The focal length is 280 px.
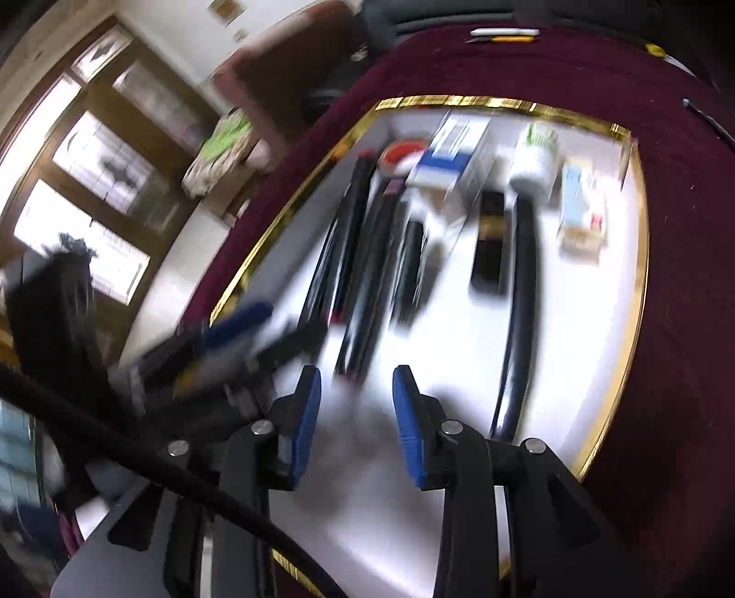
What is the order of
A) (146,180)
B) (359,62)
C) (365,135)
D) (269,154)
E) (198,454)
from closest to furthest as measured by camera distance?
(198,454) → (365,135) → (359,62) → (269,154) → (146,180)

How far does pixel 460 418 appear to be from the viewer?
0.382 ft

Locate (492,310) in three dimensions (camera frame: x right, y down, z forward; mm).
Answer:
(70, 4, 130)

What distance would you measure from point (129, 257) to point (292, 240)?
2.881 meters

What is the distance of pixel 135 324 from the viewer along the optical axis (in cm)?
220.2

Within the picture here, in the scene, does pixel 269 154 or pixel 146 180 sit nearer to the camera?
pixel 269 154

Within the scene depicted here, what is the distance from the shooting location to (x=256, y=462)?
0.061 metres

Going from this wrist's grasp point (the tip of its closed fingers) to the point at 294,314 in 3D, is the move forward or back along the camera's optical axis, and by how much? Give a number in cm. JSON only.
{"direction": "forward", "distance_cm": 5.9}

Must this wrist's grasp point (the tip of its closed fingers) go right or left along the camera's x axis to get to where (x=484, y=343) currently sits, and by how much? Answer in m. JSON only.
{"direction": "right", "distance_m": 0.062}

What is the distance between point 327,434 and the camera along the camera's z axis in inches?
5.65

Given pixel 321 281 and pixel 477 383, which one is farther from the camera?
pixel 321 281

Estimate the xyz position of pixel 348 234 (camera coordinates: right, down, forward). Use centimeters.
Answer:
(-0.3, -4.3, 17.5)

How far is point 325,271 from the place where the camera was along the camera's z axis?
171mm

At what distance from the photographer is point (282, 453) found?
0.068 m

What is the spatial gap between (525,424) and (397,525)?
0.077 metres

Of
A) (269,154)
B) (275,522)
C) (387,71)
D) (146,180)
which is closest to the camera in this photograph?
(275,522)

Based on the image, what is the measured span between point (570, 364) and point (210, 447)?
148mm

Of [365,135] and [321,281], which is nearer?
[321,281]

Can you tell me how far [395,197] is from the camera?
0.178 m

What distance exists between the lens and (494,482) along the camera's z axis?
0.063 m

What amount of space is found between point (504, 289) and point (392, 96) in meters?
0.275

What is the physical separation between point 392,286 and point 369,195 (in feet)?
0.239

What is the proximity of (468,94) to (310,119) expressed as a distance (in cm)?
115.8

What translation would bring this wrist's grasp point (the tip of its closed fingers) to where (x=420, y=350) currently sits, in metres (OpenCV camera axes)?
(0.033, -0.012, 0.011)

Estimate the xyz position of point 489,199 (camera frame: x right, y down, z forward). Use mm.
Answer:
(77, -58, 139)

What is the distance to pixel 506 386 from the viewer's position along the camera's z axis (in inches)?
4.02

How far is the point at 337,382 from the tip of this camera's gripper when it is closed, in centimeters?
2.7
